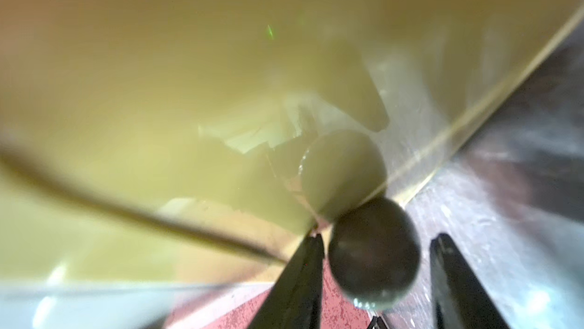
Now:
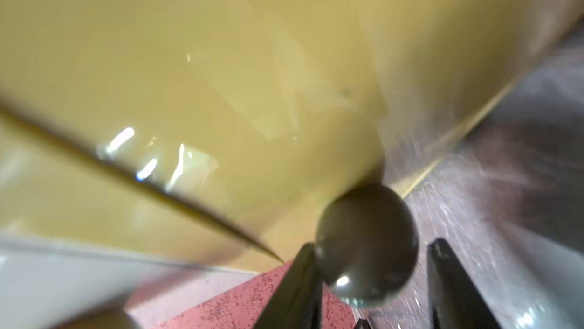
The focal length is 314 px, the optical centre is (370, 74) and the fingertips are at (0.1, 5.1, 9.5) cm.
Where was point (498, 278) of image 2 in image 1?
[497, 273]
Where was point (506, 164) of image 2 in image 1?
[498, 170]
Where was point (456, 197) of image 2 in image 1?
[454, 200]
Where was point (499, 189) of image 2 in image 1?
[494, 191]
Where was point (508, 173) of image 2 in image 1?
[500, 177]
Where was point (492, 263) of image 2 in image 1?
[491, 259]
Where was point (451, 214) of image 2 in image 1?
[452, 216]
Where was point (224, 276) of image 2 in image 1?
[247, 290]
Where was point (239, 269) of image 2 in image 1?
[261, 282]
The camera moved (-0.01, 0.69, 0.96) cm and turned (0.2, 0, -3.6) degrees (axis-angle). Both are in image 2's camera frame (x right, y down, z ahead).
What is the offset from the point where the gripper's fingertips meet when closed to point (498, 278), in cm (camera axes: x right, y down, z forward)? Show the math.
In image 1: (497, 273)
Lens distortion: small, but non-square pixels can throw off triangulation
Depth by eye ≈ 9.8 cm
Right of the camera ≈ 4.0 cm
Down from the camera ≈ 6.0 cm
Offset = (right, down, depth) - fingertips = (4.0, 6.0, 9.8) - (0.1, 5.1, 9.5) = (3.9, 0.9, 0.3) cm
Between the fingers? maybe
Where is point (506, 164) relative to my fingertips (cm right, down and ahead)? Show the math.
In image 1: (498, 170)
Lens distortion: small, but non-square pixels can throw off triangulation
Depth by eye ≈ 8.0 cm
Right of the camera ≈ 3.5 cm
Down from the camera ≈ 2.1 cm
Offset = (right, down, depth) - fingertips = (3.5, 2.1, 8.0) - (0.1, 5.1, 9.5) = (3.4, -3.0, -1.5) cm
Between the fingers? no
